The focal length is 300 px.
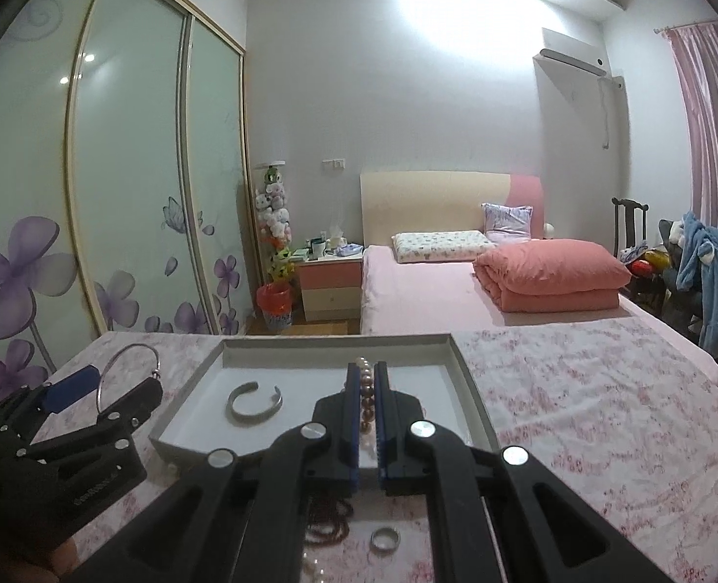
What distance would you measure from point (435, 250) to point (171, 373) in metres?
1.68

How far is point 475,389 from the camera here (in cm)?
27.9

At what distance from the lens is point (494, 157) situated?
205.4 centimetres

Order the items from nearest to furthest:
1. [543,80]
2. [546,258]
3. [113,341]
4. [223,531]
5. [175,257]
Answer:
1. [223,531]
2. [113,341]
3. [546,258]
4. [175,257]
5. [543,80]

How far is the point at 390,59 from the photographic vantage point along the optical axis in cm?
183.0

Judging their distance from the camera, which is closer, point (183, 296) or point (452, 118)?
point (183, 296)

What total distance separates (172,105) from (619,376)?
1.95 meters

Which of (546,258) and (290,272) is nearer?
(546,258)

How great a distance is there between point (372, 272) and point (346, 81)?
1.54m

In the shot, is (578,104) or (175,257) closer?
(175,257)

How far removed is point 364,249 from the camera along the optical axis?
2204 mm

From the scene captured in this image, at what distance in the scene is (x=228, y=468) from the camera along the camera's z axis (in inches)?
2.28

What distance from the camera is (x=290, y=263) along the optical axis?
214.9 centimetres

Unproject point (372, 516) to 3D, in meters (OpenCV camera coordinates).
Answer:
(0.010, 0.176, 0.186)

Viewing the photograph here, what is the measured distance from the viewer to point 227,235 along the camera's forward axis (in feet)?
6.17

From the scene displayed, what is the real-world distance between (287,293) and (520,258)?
5.011 ft

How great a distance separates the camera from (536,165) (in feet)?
6.69

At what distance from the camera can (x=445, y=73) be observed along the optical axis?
6.052 ft

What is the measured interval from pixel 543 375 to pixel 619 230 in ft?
8.30

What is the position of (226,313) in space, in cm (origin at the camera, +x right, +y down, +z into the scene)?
(-86.4, 13.8, 182.8)

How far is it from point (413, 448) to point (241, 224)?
2285 mm

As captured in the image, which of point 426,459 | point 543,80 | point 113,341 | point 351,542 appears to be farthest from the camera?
point 543,80

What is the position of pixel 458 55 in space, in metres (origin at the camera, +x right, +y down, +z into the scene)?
(0.790, -1.925, 1.772)
